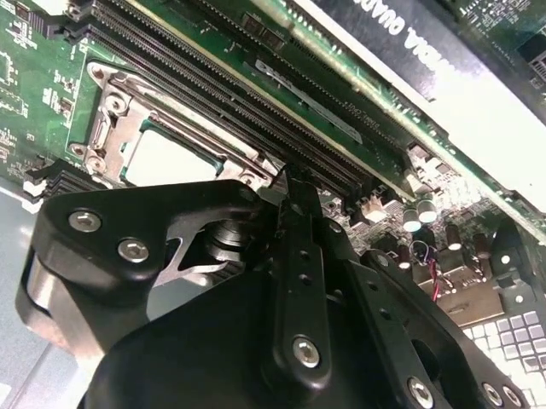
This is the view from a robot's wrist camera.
How far off is the point at (441, 354) from the point at (243, 62)? I need it in cm. Digits only.

10.1

Depth estimate for the point at (399, 396), please. I need it in cm. Digits only.

6.1

Compute the depth of the point at (46, 193) in camera coordinates. I need it in cm. Digits only.

18.8

What's the range from the camera to the point at (243, 62)? I need it in cm. Digits only.

10.5

What's the z-distance of the point at (228, 350) from the camera? I need it in cm. Digits only.

6.4

How much distance lies between the point at (318, 212) and the point at (228, 350), point to point? I need it in cm. Digits only.

7.5

